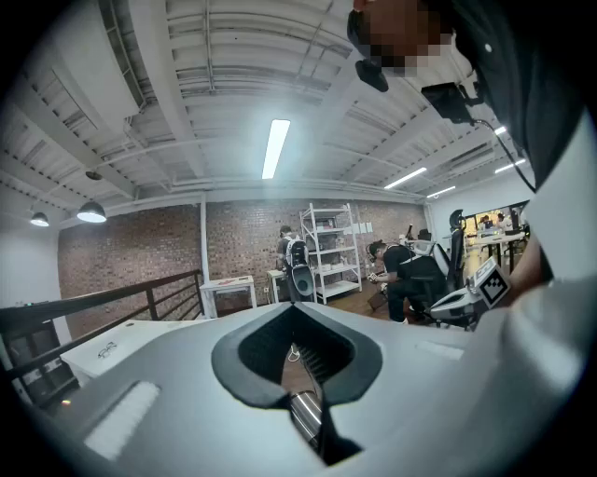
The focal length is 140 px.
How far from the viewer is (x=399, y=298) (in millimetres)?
1250

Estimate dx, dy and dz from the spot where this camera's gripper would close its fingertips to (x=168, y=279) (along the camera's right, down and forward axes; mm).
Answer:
(-1445, 419, 1100)

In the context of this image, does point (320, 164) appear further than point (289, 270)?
Yes

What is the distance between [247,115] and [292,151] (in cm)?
105.2

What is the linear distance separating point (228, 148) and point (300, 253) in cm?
210.8

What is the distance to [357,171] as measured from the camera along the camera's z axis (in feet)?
9.857

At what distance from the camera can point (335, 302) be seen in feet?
7.778

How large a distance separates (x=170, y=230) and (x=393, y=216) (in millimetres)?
6248

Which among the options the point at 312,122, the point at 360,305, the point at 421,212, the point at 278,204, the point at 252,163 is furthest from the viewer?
the point at 421,212

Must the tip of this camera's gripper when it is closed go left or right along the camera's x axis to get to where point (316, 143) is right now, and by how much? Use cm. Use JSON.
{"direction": "right", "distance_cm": 30.5}

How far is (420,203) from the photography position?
16.595 feet

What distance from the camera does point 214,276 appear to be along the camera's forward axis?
95.55 inches

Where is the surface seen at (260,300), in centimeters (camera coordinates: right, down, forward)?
(-74.0, 127.0, 265.5)

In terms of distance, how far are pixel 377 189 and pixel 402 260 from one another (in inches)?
131.39

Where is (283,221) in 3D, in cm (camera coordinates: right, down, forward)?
(-31.4, -35.9, 304.3)

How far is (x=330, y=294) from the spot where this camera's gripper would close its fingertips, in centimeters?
267.9

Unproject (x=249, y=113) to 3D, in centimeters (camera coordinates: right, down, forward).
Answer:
(-61.7, -160.7, 141.1)

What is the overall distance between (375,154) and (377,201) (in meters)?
2.052

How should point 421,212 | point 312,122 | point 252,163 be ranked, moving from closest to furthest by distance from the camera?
point 312,122, point 252,163, point 421,212

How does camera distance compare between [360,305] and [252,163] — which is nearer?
[360,305]

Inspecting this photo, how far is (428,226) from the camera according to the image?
508.8cm

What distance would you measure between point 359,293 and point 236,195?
3.240 meters

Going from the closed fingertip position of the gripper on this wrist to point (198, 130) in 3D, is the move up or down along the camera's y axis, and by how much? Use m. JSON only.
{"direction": "up", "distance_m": 1.555}

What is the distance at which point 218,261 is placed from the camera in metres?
2.497

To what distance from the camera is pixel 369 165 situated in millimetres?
2653

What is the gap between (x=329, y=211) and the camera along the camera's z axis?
9.184 ft

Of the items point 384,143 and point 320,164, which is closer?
point 384,143
